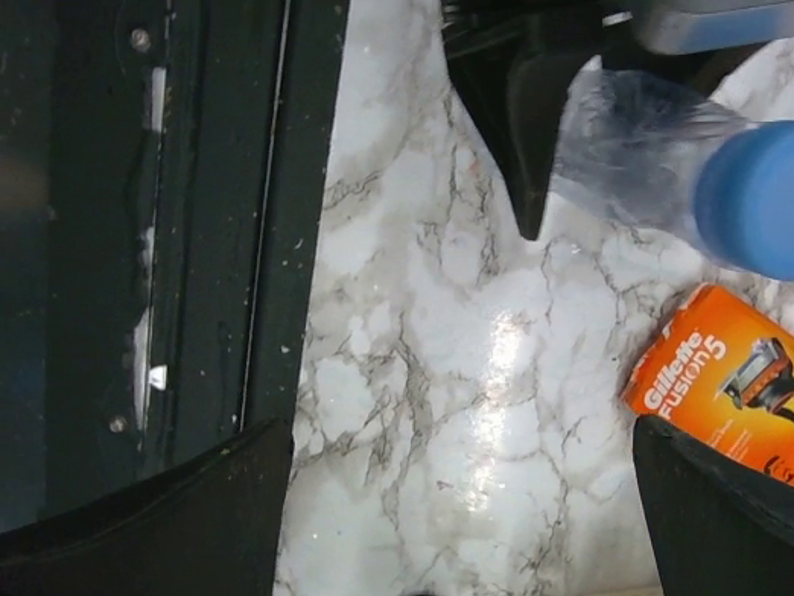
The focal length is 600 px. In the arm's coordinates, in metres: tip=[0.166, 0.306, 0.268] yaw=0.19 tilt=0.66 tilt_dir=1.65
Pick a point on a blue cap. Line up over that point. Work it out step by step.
Blue cap: pixel (787, 193)
Spot straight below the gripper: (439, 296)
Gap right in the image ≈ 0.064 m
Gap up in the image ≈ 0.055 m
Image right, in the arm's axes = (cos(yaw), sin(yaw)) = (cos(0.19), sin(0.19)) = (0.982, 0.189)
Image up, in the arm's axes = (-sin(yaw), cos(yaw)) = (-0.189, 0.982)
Move = gap right * image right + gap up * image up = 0.064 * (0.982, 0.189) + 0.055 * (-0.189, 0.982) = (0.052, 0.066) m
Target = tip + move = (0.166, 0.306) + (0.052, 0.066) = (0.218, 0.372) m
Distance to move = sqrt(0.052^2 + 0.066^2) = 0.084 m
Lined up to begin with (within 0.02 m)? 0.084 >= 0.02, so no
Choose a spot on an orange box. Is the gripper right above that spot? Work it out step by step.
Orange box: pixel (726, 373)
Spot straight below the gripper: (439, 296)
Gap right in the image ≈ 0.191 m
Gap up in the image ≈ -0.053 m
Image right, in the arm's axes = (cos(yaw), sin(yaw)) = (cos(0.19), sin(0.19)) = (0.982, 0.189)
Image up, in the arm's axes = (-sin(yaw), cos(yaw)) = (-0.189, 0.982)
Move = gap right * image right + gap up * image up = 0.191 * (0.982, 0.189) + (-0.053) * (-0.189, 0.982) = (0.198, -0.016) m
Target = tip + move = (0.166, 0.306) + (0.198, -0.016) = (0.364, 0.290) m
Distance to move = sqrt(0.198^2 + (-0.016)^2) = 0.199 m
Lined up (within 0.02 m)? 0.199 >= 0.02, so no
